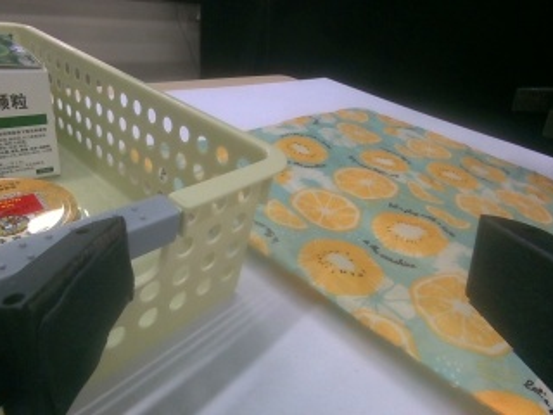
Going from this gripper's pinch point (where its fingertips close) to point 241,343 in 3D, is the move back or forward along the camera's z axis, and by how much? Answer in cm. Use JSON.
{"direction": "forward", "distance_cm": 6.4}

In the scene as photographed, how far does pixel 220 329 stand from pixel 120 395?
53mm

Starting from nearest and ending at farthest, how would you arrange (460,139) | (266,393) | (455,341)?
(266,393) → (455,341) → (460,139)

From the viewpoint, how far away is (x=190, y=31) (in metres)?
1.56

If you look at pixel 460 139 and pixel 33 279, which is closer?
pixel 33 279

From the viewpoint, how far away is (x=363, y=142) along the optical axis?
38.4cm

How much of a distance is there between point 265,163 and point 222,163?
41 millimetres

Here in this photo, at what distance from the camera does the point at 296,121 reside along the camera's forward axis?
0.40 metres

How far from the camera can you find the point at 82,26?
130.8 cm

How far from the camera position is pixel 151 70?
1533mm

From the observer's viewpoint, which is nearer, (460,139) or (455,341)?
(455,341)

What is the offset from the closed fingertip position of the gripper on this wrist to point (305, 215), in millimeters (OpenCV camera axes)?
(14, -2, 143)

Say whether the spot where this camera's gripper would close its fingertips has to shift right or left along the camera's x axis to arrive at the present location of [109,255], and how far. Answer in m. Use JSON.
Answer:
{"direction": "left", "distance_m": 0.040}

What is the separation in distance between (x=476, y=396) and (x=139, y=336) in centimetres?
15.1

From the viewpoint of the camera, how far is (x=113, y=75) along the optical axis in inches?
9.13

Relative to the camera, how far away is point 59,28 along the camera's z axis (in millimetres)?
1272

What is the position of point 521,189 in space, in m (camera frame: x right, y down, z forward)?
(0.240, -0.018, 0.376)

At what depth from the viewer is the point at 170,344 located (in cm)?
17.0

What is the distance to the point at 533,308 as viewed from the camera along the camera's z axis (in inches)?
2.95

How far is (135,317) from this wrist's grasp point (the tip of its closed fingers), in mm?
77

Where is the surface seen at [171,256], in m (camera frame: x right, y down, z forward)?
(-0.040, 0.019, 0.141)

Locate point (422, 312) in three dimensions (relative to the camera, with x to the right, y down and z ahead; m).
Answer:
(0.079, 0.057, 0.205)

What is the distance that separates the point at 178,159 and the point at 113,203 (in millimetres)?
70

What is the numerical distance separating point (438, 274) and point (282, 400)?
126 mm

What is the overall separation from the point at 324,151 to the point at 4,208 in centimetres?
24.4

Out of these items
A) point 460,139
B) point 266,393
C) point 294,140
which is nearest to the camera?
point 266,393
